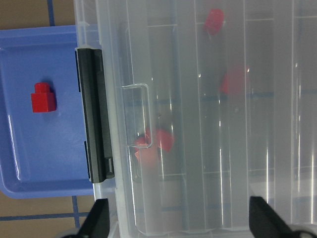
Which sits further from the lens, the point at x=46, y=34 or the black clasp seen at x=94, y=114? the point at x=46, y=34
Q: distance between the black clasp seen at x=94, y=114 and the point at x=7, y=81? about 27.7 cm
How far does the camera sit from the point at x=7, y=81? about 44.4 cm
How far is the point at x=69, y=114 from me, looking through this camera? about 45.3 cm
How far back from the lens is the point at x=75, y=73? about 44.0 cm
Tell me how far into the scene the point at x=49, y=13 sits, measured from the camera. about 42.7 cm
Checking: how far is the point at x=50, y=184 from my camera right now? about 46.6 cm
